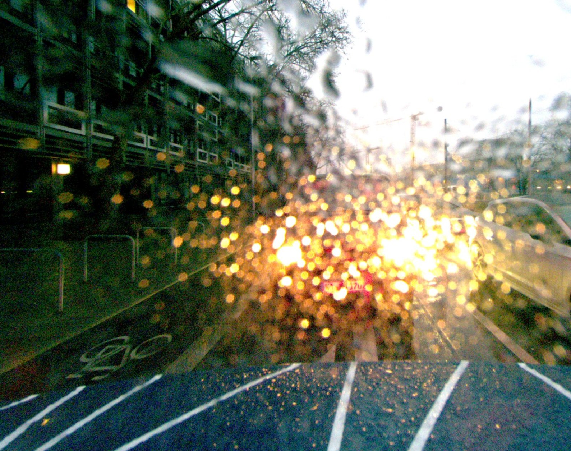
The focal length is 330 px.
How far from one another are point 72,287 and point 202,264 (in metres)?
2.69

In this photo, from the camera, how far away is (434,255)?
9121mm

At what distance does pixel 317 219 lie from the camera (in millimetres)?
5531

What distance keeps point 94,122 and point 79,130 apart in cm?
112

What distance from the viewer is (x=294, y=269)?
13.1ft

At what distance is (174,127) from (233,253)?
22.2 metres

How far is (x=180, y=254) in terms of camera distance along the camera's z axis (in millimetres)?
10366

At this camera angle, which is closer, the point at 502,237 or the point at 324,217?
the point at 502,237

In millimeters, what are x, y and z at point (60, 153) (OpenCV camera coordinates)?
(-10444, -3595, 18356)

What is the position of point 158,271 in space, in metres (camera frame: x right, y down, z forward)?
(-2.70, 0.98, 8.33)

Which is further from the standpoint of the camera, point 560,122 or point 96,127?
point 560,122

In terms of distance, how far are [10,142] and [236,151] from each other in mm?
26552

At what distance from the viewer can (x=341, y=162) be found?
2403 inches

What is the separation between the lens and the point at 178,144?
31.8 meters

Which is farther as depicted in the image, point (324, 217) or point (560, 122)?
point (560, 122)

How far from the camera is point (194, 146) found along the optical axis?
33004 millimetres

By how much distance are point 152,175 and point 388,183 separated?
5299 cm

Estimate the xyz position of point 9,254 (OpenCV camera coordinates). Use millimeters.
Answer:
(-7114, 696, 10733)

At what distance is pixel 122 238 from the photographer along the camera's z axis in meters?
12.9

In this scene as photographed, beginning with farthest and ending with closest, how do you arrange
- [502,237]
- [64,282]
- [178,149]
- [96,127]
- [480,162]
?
[480,162] > [178,149] > [96,127] > [64,282] > [502,237]

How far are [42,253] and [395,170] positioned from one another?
58296 mm

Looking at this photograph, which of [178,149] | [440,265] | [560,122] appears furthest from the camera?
[560,122]

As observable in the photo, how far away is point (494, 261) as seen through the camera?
4.35 metres
